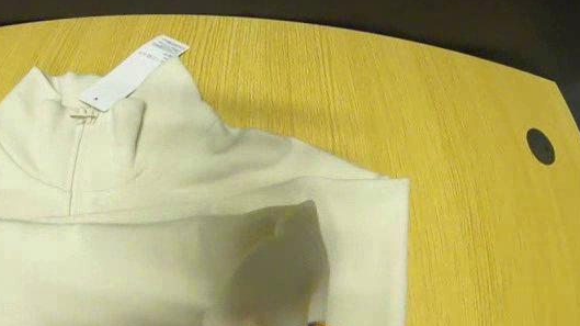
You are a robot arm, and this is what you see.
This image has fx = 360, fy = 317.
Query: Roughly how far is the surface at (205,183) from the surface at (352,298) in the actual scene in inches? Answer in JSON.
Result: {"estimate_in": 5.5}
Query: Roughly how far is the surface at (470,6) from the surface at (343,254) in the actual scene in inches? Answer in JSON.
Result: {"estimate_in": 11.8}
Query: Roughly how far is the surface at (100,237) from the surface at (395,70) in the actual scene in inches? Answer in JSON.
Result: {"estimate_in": 12.7}
